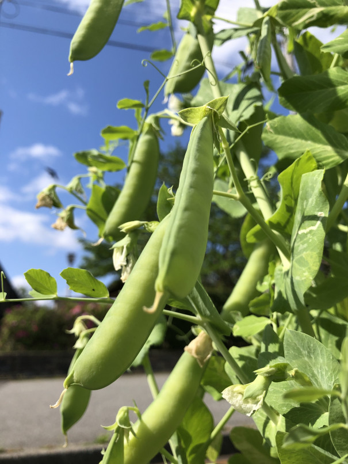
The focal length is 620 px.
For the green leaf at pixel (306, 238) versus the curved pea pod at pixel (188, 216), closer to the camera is the curved pea pod.
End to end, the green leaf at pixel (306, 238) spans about 6.8 cm.
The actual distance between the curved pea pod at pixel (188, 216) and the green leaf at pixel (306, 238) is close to 8.9 cm.
